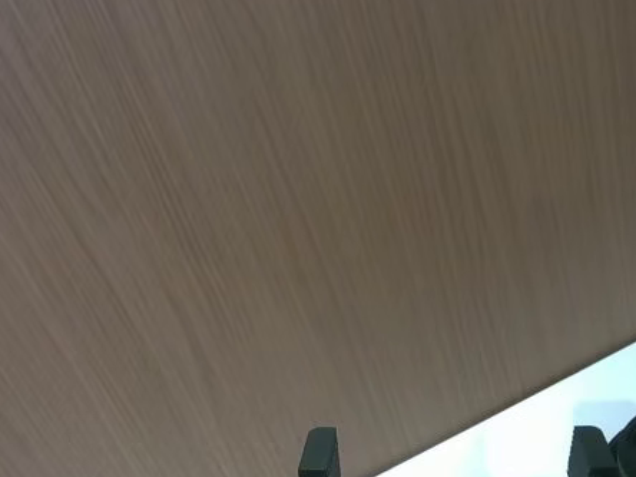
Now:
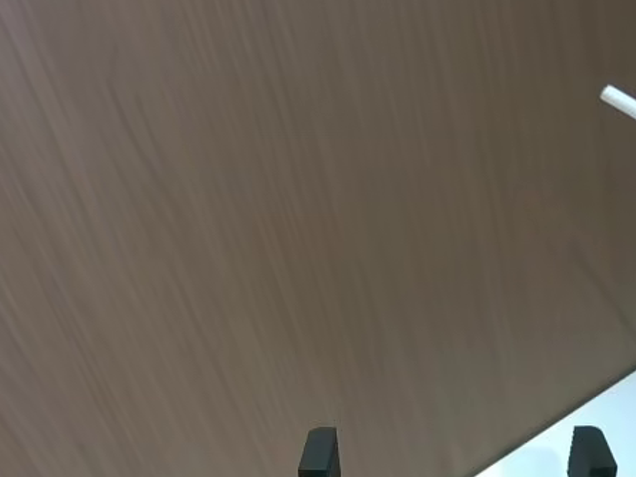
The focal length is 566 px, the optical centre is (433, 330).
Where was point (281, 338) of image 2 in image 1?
[372, 199]
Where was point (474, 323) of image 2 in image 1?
[583, 201]
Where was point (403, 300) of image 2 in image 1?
[505, 167]
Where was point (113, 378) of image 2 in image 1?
[200, 227]
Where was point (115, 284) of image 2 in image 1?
[200, 122]
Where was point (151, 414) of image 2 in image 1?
[237, 270]
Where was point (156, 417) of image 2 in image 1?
[243, 273]
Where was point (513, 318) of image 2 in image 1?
[627, 201]
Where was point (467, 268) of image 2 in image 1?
[579, 137]
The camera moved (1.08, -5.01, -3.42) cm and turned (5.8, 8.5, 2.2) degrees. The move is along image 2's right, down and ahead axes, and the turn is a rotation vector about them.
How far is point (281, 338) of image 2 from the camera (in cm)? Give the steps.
Match in image 1: (372, 199)
Lens distortion: small
Corrected for the turn = (372, 199) rotated by (-5.8, -8.5, -2.2) degrees = (283, 260)
Disparity in y = 260 - 338 = -78 px
Pixels from centre = 260 - 330 = -70 px
Depth = (focal length · move down - pixels from centre · move ahead) / disparity = (566 · (-5.01) - (-70) · (-3.42)) / (-78) = (-2835.66 - 239.4) / (-78) = -3075.06 / (-78) = 39.4 cm
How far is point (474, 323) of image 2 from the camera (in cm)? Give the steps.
Match in image 1: (583, 201)
Lens distortion: small
Corrected for the turn = (583, 201) rotated by (-5.8, -8.5, -2.2) degrees = (490, 259)
Disparity in y = 259 - 323 = -64 px
Pixels from centre = 259 - 330 = -71 px
Depth = (focal length · move down - pixels from centre · move ahead) / disparity = (566 · (-5.01) - (-71) · (-3.42)) / (-64) = (-2835.66 - 242.82) / (-64) = -3078.48 / (-64) = 48.1 cm
